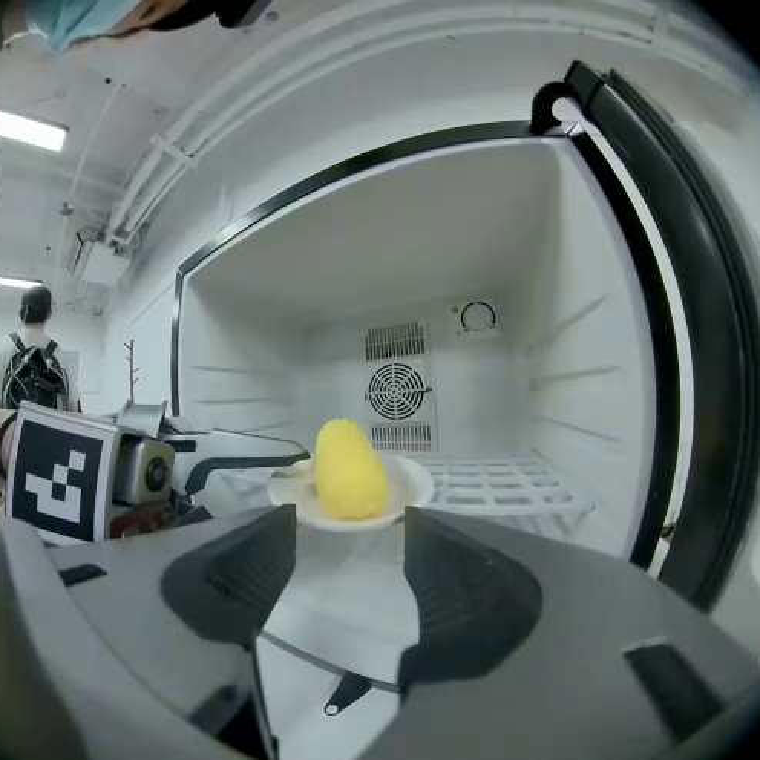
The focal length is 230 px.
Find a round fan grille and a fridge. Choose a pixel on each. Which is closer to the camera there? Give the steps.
Round fan grille: at (400, 391), depth ≈ 31.9 cm
Fridge: at (543, 290), depth ≈ 16.5 cm
Depths: 16.5 < 31.9
Answer: fridge
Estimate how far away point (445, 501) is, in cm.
15.0
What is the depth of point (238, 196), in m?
1.214
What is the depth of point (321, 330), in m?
0.379
